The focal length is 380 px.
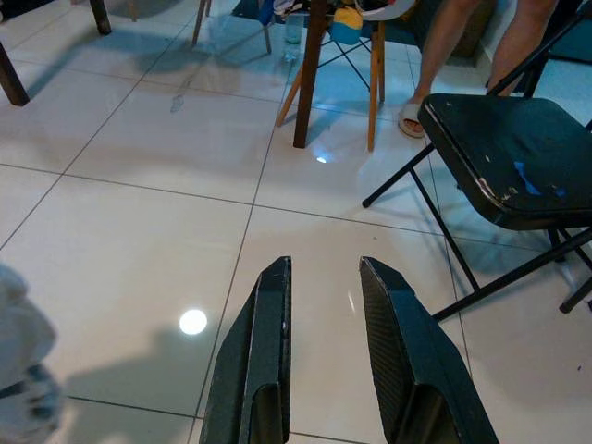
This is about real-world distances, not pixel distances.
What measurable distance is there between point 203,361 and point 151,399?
121mm

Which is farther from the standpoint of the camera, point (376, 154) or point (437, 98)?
point (376, 154)

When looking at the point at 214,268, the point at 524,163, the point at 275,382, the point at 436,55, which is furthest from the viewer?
the point at 436,55

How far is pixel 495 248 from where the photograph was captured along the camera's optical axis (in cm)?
107.7

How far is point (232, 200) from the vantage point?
3.585ft

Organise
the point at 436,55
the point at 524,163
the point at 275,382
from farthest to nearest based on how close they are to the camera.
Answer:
the point at 436,55, the point at 524,163, the point at 275,382

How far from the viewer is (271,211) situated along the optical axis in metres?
1.082

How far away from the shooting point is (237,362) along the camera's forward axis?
72mm

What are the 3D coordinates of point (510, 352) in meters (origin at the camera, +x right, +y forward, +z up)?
(0.504, 0.879, -0.319)

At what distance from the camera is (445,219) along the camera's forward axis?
1.133 metres

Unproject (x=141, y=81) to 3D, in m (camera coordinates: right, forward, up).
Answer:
(-0.603, 1.448, 0.528)

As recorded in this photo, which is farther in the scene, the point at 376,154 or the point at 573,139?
the point at 376,154

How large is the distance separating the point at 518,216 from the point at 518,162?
0.473 ft

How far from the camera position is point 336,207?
3.664 feet

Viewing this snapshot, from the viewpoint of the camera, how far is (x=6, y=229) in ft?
3.144

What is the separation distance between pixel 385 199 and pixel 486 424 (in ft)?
3.708

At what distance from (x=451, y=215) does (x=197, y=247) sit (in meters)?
0.759

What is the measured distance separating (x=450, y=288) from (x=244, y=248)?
55.0 centimetres

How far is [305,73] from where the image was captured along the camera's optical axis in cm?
107.6

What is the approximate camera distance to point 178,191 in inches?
43.05

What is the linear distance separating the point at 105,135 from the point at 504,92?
125.8 centimetres

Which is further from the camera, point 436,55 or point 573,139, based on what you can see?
point 436,55

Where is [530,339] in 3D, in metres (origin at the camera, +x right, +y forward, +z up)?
(0.568, 0.904, -0.296)
